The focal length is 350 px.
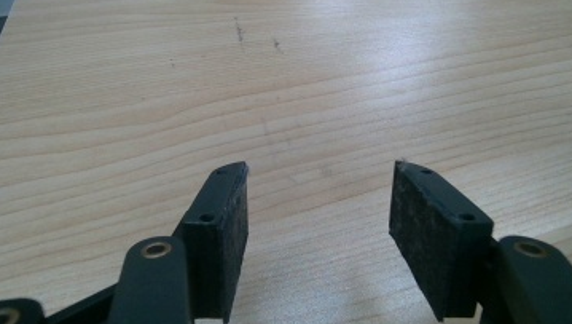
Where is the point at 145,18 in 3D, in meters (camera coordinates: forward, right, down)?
(0.237, -0.096, -0.098)

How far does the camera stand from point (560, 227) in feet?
0.454

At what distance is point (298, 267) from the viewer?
0.421ft

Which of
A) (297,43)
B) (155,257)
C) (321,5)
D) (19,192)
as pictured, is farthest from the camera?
(321,5)

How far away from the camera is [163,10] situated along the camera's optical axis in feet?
0.800

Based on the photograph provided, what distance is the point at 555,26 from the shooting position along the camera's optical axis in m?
0.231

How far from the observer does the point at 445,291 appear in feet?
0.245

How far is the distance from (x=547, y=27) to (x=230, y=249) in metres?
0.264

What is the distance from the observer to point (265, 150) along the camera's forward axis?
0.164 m

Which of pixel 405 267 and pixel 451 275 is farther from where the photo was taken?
pixel 405 267

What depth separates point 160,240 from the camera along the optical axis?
0.230 feet

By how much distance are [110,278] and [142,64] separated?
130mm

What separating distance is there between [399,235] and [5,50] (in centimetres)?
25.3

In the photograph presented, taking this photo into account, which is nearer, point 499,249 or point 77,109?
point 499,249

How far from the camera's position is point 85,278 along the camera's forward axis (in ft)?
0.412

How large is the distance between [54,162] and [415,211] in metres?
0.158

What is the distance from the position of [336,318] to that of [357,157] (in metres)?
0.073

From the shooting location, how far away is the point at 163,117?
0.178 meters

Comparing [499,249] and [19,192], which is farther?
[19,192]

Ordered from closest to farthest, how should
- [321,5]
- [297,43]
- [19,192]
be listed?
[19,192]
[297,43]
[321,5]

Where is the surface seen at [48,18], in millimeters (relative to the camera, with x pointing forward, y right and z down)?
(237, -163, -99)

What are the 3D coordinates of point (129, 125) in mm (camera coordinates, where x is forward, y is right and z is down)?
(175, -79, -19)

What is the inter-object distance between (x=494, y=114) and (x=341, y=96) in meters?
0.079
